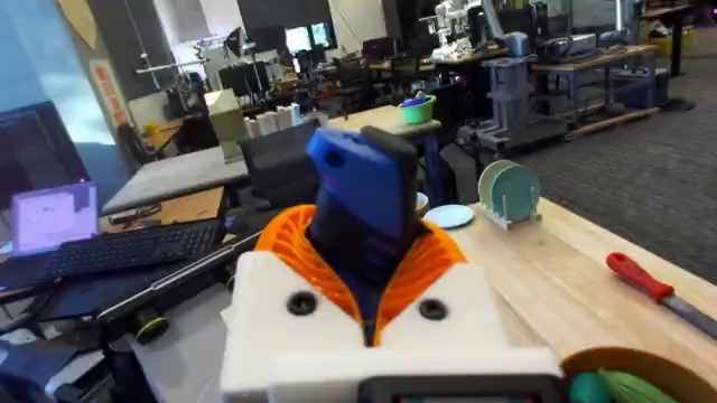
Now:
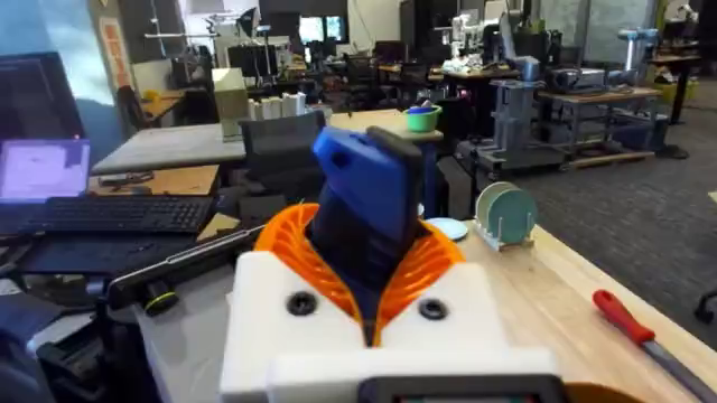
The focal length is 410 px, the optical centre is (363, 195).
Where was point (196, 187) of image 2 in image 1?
[204, 212]
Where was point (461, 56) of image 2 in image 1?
[449, 43]
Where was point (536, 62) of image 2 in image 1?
[524, 36]
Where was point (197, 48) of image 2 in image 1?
[189, 76]
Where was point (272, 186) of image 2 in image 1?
[278, 200]
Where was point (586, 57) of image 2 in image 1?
[575, 24]
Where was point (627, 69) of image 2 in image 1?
[619, 29]
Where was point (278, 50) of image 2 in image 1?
[268, 66]
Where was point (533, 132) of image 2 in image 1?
[533, 107]
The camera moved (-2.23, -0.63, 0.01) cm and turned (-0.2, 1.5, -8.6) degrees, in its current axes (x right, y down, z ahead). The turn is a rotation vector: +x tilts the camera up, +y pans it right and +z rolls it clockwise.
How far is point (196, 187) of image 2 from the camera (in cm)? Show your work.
In image 1: (204, 212)
Lens distortion: small
With the camera's turn undone = (204, 212) rotated by (0.2, -1.5, 8.6) degrees = (191, 186)
Parallax in x = 191 − 196 = -5 px, too small to triangulate
Estimated depth ≈ 166.9 cm
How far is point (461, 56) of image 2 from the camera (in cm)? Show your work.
In image 1: (449, 43)
Lens distortion: small
With the camera's turn undone = (449, 43) rotated by (0.2, -1.5, 8.6) degrees = (460, 56)
Parallax in x = 460 − 461 = -1 px, too small to triangulate
Estimated depth ≈ 523.5 cm
